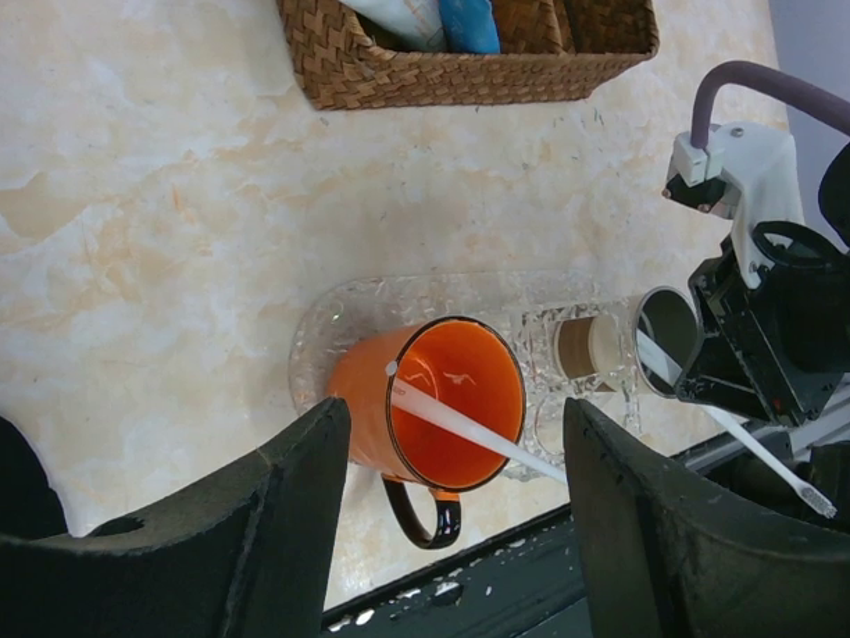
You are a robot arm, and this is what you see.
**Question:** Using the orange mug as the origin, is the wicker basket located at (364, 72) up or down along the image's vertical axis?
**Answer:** up

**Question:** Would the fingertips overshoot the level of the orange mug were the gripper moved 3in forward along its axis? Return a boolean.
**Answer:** False

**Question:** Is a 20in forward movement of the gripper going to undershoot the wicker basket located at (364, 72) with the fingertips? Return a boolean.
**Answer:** False

